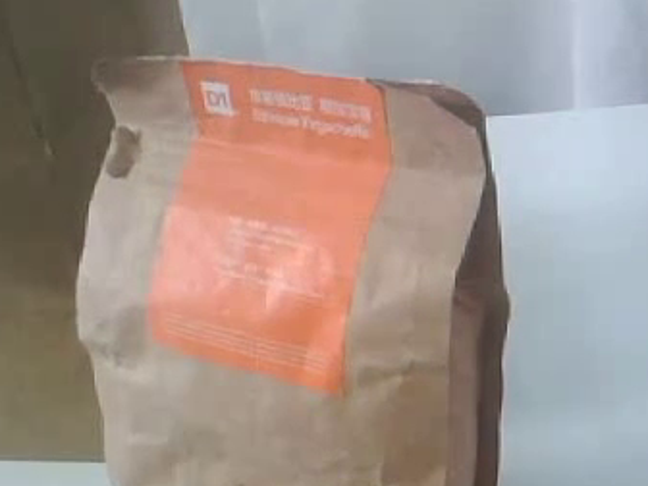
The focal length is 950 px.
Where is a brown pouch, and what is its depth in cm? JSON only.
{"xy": [296, 301], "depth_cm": 26.6}
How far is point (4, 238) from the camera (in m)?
0.353
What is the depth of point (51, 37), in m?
0.316
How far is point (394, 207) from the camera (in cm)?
25.2
